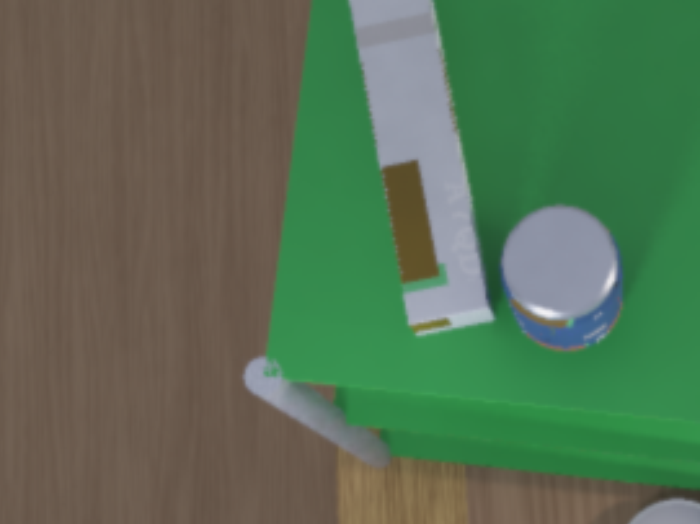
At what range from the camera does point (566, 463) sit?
60.53 inches

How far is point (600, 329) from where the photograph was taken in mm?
1019

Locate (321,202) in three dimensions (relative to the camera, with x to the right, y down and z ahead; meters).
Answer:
(-0.016, -0.034, 1.095)

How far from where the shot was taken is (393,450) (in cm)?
155.9

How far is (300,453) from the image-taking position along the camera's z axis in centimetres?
246.3

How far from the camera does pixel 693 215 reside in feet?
3.488

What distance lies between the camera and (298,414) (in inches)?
46.31

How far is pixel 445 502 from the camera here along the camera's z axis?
1.553m

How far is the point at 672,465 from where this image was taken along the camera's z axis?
1525 mm

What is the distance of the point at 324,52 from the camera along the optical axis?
3.646 ft
